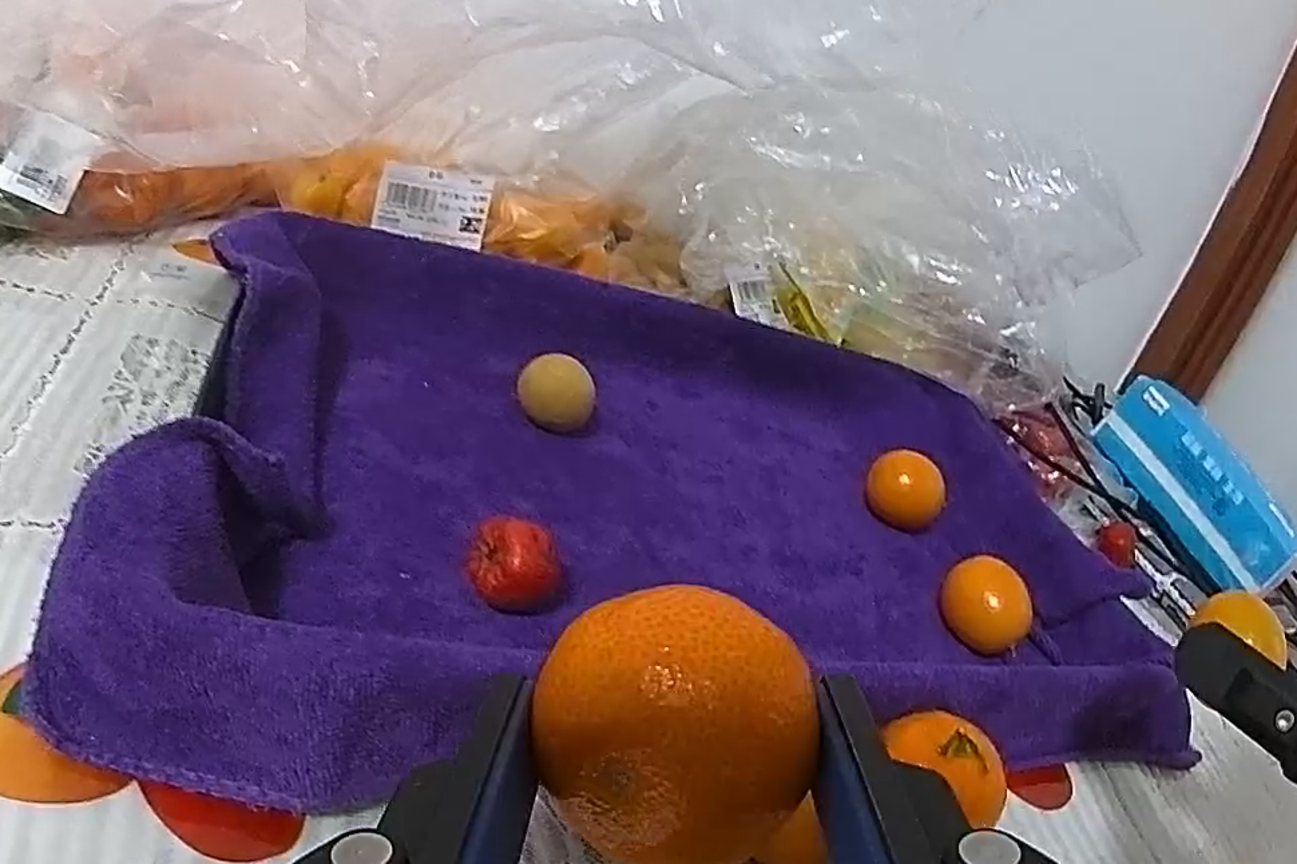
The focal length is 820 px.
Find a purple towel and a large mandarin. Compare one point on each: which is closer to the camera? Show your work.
Purple towel: at (687, 416), depth ≈ 34.3 cm
Large mandarin: at (674, 726), depth ≈ 9.9 cm
Compare the depths: 9.9 < 34.3
Closer: large mandarin
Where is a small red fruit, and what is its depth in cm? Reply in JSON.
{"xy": [510, 559], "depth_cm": 20.5}
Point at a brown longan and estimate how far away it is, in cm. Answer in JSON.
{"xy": [556, 392], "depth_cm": 28.2}
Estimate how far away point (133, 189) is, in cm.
27.5
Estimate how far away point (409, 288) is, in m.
0.300
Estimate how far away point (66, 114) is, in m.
0.236
